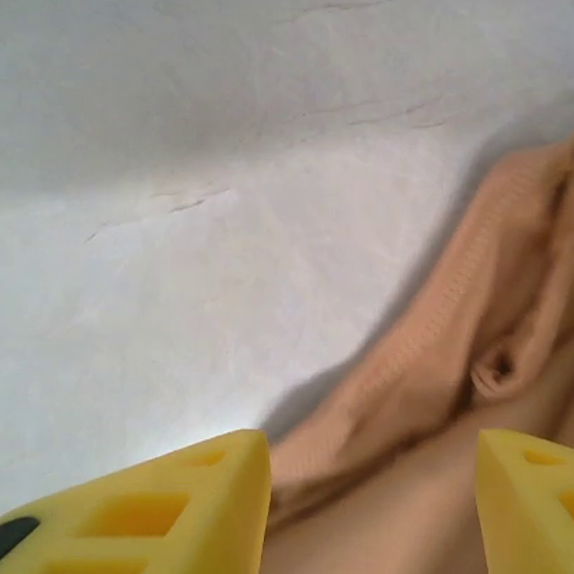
[request] What about the tan cloth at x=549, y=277, within 0.18 m of the jaw tips? (yes/no)
[reply] yes
